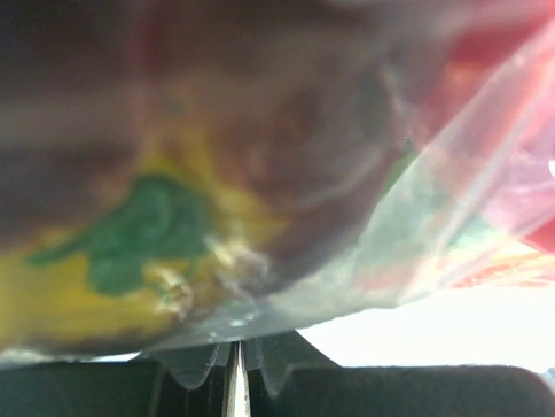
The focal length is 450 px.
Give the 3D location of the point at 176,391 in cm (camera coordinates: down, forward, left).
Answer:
(1.7, 4.1, 1.0)

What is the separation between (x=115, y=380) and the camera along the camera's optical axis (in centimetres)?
3.3

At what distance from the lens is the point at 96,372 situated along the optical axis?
33 mm

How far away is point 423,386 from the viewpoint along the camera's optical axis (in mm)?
33

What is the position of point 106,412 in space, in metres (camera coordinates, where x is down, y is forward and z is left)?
(0.014, 0.030, 0.012)

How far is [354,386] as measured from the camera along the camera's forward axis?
0.033 meters

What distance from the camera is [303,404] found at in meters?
0.036

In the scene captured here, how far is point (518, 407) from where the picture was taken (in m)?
0.033

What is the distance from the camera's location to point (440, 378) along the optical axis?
1.34 inches

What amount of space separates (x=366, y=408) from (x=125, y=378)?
0.060 ft

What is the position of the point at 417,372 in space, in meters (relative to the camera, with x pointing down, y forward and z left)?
(0.012, 0.034, -0.011)

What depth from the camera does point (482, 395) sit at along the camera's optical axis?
33 millimetres

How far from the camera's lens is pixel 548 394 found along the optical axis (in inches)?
1.34
